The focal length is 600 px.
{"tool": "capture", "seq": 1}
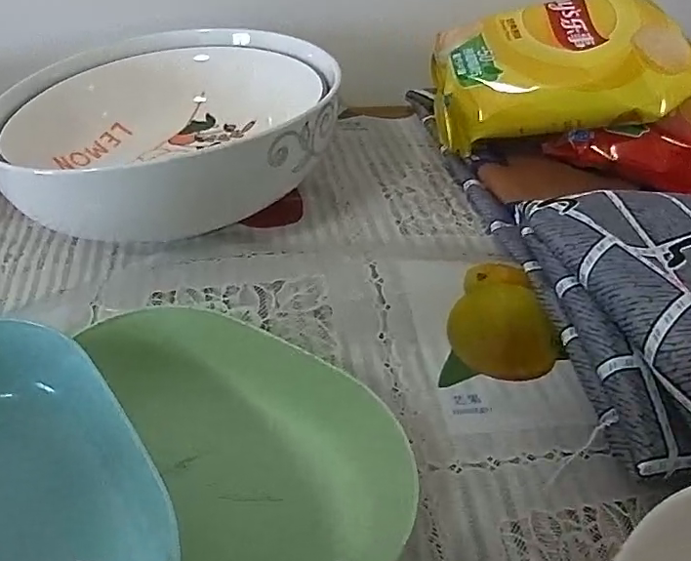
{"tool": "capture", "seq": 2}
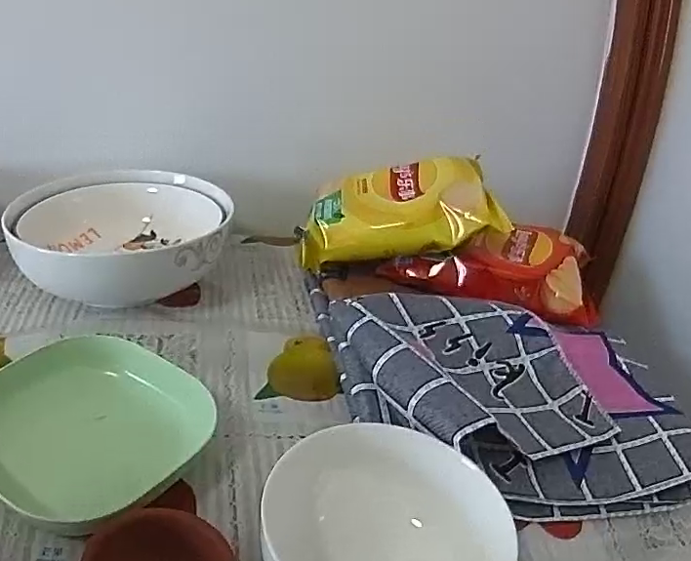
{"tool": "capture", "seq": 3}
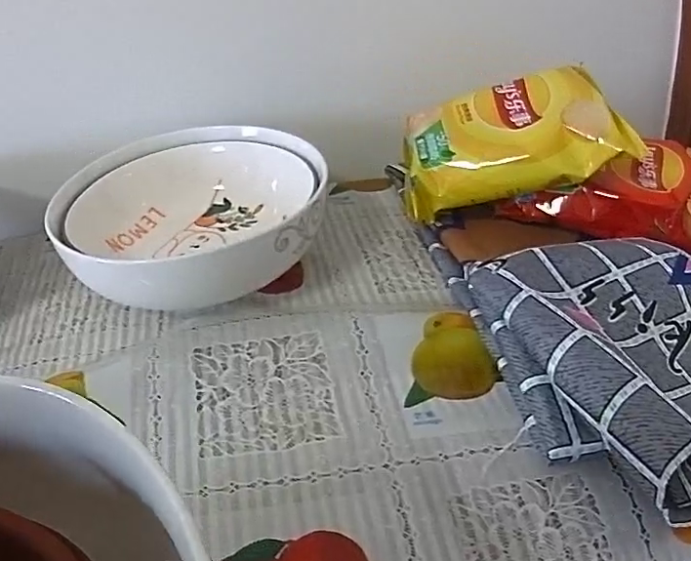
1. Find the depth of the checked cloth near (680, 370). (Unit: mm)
316
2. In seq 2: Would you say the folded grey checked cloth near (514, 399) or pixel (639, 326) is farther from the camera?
pixel (639, 326)
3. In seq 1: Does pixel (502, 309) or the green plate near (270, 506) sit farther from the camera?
pixel (502, 309)
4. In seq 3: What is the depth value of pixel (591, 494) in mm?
281
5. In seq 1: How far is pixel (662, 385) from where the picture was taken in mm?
201
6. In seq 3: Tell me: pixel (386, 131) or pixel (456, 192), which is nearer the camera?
pixel (456, 192)
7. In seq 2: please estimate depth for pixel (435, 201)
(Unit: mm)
514
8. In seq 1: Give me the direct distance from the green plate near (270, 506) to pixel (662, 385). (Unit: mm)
151
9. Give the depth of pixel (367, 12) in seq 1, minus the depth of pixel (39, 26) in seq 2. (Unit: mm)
-78
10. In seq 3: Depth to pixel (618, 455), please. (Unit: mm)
256
